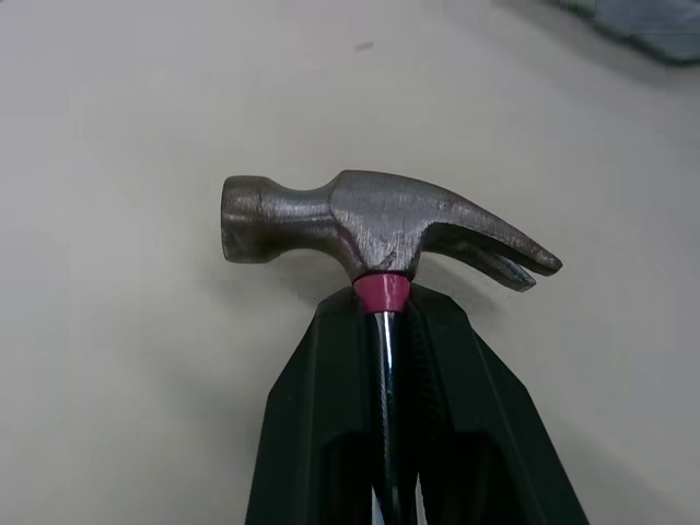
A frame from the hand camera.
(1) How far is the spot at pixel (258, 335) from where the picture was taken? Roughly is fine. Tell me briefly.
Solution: Relative to the camera, the spot at pixel (258, 335) sits at a depth of 10 cm.
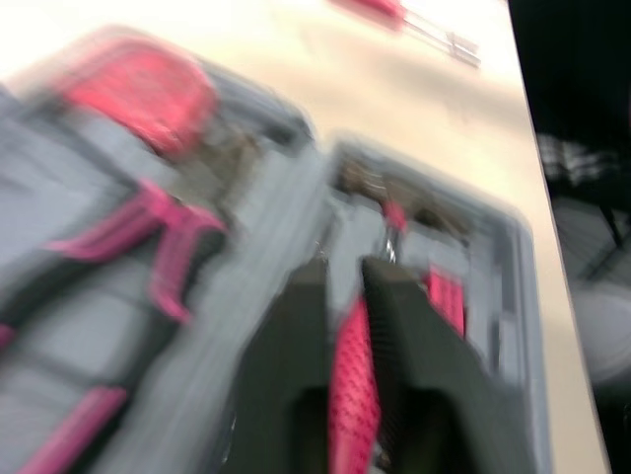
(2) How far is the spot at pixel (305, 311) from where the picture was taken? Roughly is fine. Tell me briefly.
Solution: Relative to the camera, the spot at pixel (305, 311) sits at a depth of 7 cm.
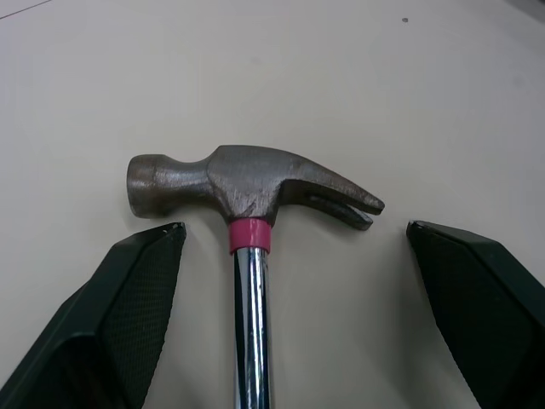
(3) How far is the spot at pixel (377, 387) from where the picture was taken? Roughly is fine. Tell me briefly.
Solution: Relative to the camera, the spot at pixel (377, 387) sits at a depth of 8 cm.
